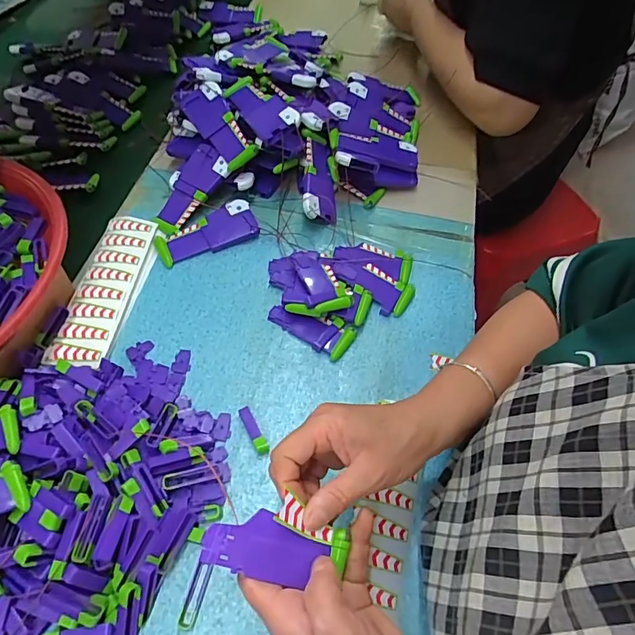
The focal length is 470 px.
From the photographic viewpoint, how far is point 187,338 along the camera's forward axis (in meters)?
0.48

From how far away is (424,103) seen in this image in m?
0.70

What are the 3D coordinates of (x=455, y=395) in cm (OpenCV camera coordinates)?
(10.4, 5.9, 35.3)

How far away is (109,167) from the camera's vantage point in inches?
25.05

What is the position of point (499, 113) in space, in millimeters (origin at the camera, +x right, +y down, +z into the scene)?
(242, -271, 625)

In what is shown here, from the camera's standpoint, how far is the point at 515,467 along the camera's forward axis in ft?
0.93

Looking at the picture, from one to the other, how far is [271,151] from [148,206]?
6.70 inches

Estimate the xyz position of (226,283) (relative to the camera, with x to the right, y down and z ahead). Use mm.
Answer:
(-103, -38, 530)

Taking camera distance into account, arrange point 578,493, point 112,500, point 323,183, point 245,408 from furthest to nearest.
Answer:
point 323,183
point 245,408
point 112,500
point 578,493

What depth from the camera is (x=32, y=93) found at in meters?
0.66

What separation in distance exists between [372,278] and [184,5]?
0.72 meters

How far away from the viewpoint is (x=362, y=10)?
87.6 cm

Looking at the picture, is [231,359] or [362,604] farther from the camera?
[231,359]

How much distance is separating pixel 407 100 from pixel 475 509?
0.62 m

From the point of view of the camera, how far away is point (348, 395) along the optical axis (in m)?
0.46

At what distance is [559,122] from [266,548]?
0.76 m

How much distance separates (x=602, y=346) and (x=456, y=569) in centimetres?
16.9

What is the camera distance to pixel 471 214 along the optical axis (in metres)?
0.61

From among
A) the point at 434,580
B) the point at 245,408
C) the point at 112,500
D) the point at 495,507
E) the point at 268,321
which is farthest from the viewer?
the point at 268,321

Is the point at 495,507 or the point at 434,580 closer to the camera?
the point at 495,507

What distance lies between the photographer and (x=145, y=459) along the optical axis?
38.4cm

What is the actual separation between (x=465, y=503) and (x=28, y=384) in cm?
37.1

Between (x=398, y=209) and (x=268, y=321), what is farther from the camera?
(x=398, y=209)
